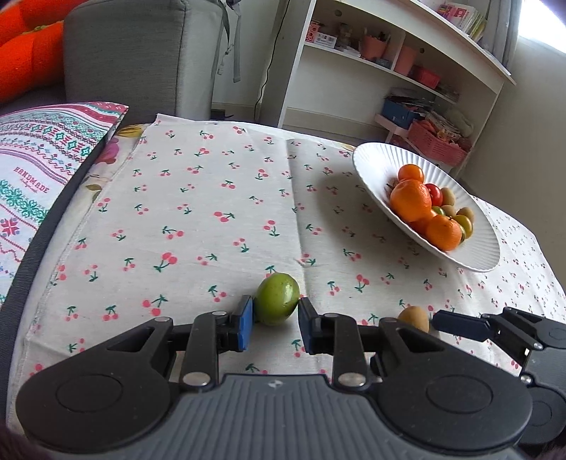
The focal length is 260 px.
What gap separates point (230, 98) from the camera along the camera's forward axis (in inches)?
41.24

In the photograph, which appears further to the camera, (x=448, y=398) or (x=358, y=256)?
(x=358, y=256)

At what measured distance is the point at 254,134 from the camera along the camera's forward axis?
32.5 centimetres

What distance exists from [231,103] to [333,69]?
51.7 centimetres

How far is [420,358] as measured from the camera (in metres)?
0.06

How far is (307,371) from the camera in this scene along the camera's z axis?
14.7cm

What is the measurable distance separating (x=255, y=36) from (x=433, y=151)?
0.92 m

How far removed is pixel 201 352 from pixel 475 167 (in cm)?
148.2

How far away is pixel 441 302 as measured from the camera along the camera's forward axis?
0.21 m

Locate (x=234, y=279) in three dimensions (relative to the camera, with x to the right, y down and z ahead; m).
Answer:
(-0.029, 0.026, 0.182)

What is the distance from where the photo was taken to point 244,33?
0.83 meters

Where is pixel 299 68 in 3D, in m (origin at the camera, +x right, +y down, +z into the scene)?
(0.115, -0.807, 1.026)

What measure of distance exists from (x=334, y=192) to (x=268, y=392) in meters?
0.25

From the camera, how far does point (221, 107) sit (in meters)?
1.05

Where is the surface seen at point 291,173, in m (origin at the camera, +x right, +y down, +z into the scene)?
(0.018, -0.078, 0.290)

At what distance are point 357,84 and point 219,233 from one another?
128.1 cm

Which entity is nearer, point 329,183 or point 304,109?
point 329,183

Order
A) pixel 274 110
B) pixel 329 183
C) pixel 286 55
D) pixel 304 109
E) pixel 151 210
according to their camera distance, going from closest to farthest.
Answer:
1. pixel 151 210
2. pixel 329 183
3. pixel 286 55
4. pixel 274 110
5. pixel 304 109

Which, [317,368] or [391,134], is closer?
[317,368]

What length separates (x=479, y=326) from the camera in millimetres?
149

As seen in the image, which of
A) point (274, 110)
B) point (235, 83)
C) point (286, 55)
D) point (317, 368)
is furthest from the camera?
point (235, 83)

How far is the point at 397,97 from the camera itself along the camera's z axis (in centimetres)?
110.9

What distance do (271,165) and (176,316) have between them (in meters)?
0.20
